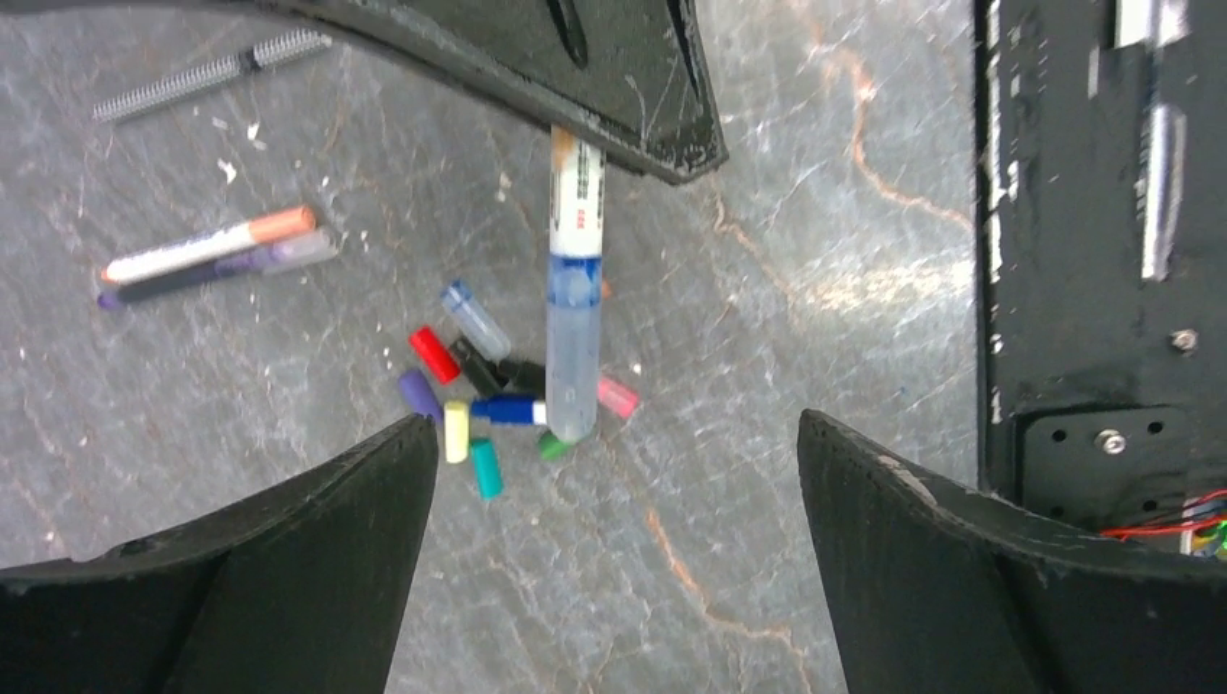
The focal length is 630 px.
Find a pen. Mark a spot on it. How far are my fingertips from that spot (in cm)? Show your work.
Where the fingertips would meet: at (614, 427), depth ≈ 14.9 cm
Pen: at (576, 162), depth ≈ 12.2 cm
Forward = object depth − fingertip depth = 12.2 − 14.9 = -2.7 cm
Right of the fingertips ≈ -0.7 cm
Down from the fingertips ≈ -5.5 cm
Straight-line distance = √(forward² + right² + down²) = √((-2.7)² + (-0.7)² + (-5.5)²) = 6.2 cm
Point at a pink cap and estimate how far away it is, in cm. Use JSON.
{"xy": [620, 398], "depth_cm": 31.0}
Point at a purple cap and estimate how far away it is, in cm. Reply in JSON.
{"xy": [415, 386], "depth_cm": 32.3}
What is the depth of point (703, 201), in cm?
28.8
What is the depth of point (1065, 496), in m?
0.30
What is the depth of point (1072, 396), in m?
0.29
